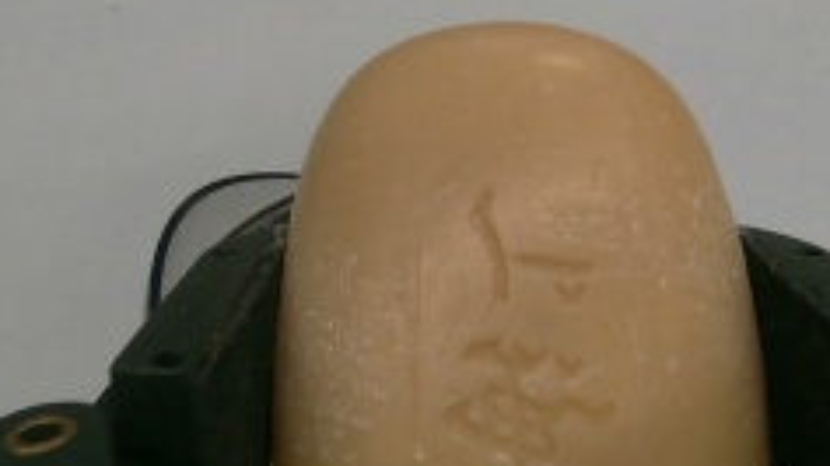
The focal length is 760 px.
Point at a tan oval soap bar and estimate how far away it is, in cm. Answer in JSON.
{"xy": [523, 422], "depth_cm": 7.1}
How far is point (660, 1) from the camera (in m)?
0.27
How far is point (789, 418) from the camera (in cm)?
8.2
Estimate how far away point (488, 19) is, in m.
0.26
